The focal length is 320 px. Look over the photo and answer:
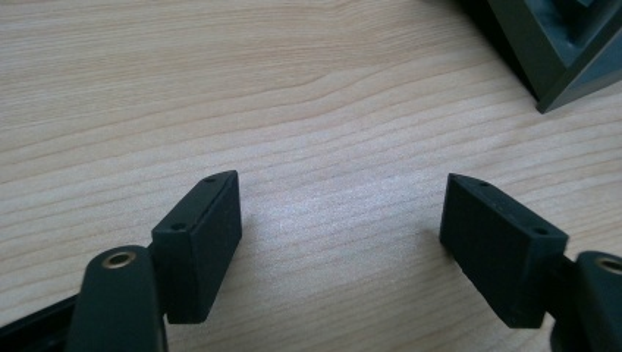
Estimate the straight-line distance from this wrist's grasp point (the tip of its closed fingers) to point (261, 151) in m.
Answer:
0.035

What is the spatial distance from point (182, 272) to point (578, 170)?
144 mm

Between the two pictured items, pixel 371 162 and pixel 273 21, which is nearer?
pixel 371 162

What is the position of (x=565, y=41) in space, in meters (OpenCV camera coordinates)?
(0.100, -0.053, 0.125)

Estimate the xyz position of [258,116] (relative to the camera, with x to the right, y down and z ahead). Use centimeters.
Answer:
(-2.2, -2.5, 13.2)

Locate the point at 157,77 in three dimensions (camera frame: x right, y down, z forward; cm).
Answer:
(-6.9, -4.4, 14.2)

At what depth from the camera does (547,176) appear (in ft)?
0.397

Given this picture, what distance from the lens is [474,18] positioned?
0.542 feet

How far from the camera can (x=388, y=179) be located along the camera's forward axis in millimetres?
119

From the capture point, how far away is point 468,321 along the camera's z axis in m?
0.096

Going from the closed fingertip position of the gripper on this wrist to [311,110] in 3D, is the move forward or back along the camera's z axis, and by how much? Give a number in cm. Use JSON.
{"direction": "forward", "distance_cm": 2.1}

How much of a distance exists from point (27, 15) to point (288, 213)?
0.173 m

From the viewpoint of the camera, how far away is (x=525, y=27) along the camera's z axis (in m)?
0.130

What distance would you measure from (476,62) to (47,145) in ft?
0.615

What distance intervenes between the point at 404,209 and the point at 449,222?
2.5cm

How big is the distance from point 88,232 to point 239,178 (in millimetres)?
54

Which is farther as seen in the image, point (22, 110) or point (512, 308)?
point (22, 110)

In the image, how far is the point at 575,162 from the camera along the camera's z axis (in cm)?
12.4

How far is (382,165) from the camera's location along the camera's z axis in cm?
12.2

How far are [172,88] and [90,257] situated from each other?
0.075 metres

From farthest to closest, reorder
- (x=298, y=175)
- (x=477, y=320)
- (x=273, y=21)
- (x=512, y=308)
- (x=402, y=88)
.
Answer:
(x=273, y=21) > (x=402, y=88) > (x=298, y=175) > (x=477, y=320) > (x=512, y=308)

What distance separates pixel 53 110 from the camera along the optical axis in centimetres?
13.2

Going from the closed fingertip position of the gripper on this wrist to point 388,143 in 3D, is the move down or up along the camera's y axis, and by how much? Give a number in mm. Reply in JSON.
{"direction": "up", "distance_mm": 21}

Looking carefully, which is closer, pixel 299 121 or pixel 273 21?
pixel 299 121

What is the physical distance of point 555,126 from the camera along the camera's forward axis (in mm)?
132

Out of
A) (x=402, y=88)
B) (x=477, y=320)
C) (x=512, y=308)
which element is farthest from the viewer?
(x=402, y=88)

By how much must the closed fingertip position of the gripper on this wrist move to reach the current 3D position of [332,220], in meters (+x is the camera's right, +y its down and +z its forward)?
(-0.002, 0.008, -0.002)
